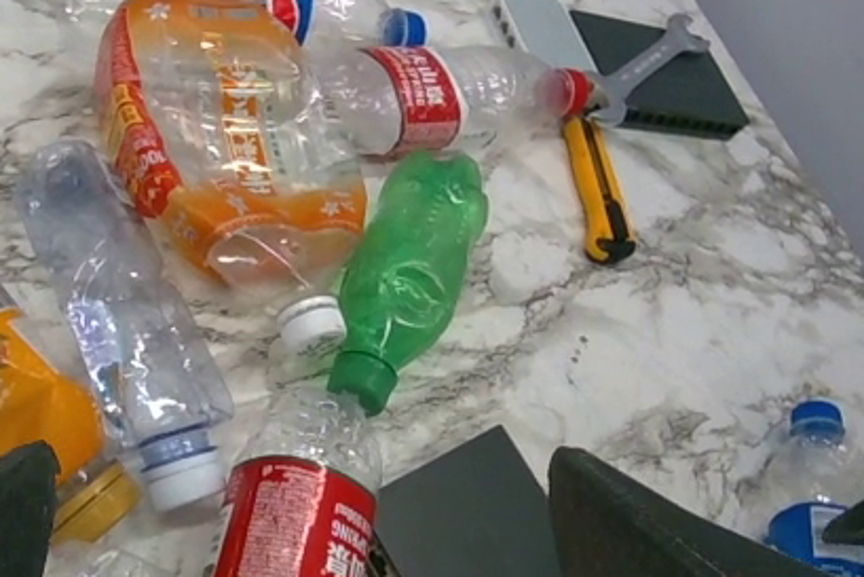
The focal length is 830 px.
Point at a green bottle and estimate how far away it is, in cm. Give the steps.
Pixel: (408, 265)
Edge pixels: (351, 262), (457, 299)
Apparent size = sqrt((457 - 351)^2 + (299 - 262)^2) = 112 px
Real size ≈ 5.7 cm
Depth = focal length * real size / apparent size = 830 * 5.7 / 112 = 42.2 cm
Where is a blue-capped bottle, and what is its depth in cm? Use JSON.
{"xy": [808, 476], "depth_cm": 55.0}
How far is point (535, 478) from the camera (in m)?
0.419
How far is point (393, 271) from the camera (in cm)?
40.7
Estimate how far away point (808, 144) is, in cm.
78.3
